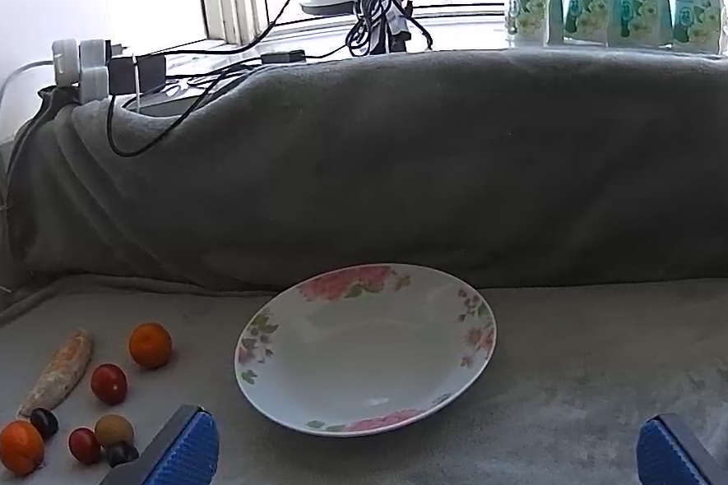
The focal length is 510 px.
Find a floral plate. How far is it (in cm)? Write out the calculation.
Position in the image: (359, 349)
Edges: (236, 375), (494, 323)
Size in pixels = sqrt((494 - 236)^2 + (375 - 323)^2) = 263 px
Real size ≈ 17.6 cm
Depth = focal length * real size / size in pixels = 510 * 17.6 / 263 = 34.1 cm
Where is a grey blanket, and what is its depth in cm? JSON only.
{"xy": [492, 168], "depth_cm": 37.5}
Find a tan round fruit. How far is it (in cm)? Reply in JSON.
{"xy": [113, 427], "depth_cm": 28.3}
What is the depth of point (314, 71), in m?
0.355
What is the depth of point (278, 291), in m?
0.455
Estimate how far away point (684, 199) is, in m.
0.366
